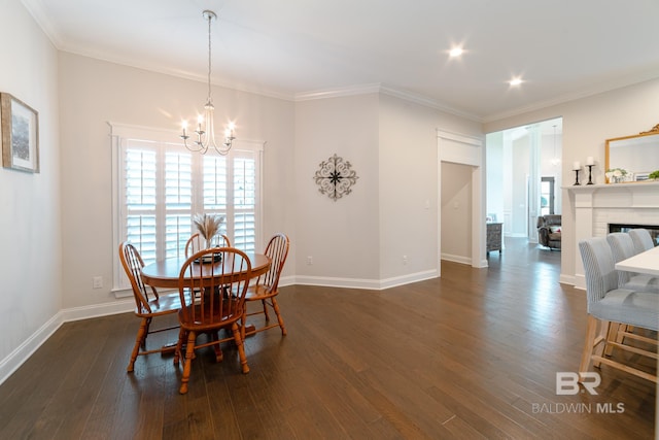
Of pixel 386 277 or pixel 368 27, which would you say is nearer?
pixel 368 27

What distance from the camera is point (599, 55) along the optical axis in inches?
124

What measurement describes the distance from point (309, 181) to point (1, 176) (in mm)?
3027

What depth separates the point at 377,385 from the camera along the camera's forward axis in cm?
185

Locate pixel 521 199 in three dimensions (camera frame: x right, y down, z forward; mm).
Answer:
(6809, -730, 9914)

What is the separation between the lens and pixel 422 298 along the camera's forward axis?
3631 mm

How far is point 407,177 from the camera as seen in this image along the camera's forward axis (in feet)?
14.2

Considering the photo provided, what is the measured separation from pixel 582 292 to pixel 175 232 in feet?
17.7

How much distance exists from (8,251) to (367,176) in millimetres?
3615

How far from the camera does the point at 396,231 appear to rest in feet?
13.9

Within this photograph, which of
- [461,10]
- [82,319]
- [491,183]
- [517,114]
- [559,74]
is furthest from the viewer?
[491,183]

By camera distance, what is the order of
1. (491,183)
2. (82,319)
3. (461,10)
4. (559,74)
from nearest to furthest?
(461,10)
(82,319)
(559,74)
(491,183)

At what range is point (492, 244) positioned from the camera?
6.61 metres

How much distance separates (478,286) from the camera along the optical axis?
409cm

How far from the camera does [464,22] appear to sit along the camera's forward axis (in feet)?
8.48

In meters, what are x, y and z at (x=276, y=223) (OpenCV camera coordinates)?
(-0.79, 0.05, 4.15)

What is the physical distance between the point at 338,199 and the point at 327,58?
181 centimetres

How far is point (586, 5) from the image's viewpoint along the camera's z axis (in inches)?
93.6

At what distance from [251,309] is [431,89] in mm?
3908

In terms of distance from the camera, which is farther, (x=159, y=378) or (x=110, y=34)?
(x=110, y=34)

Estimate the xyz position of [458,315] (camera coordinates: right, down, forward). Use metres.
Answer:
(1.40, 1.04, 3.03)

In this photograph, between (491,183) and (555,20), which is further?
(491,183)

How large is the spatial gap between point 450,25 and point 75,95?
12.7ft
